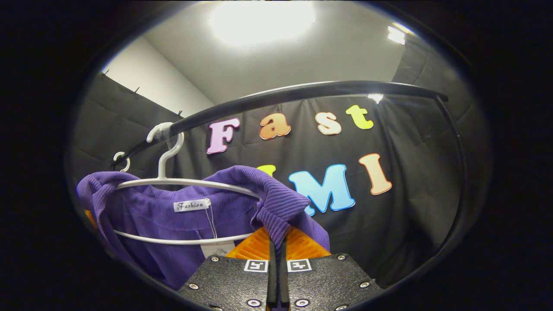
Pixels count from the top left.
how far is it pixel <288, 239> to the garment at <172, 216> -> 14.3 cm
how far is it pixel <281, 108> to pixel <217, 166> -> 71.6 cm
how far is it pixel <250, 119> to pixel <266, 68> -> 142.5 cm
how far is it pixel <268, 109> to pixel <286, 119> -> 19.2 cm
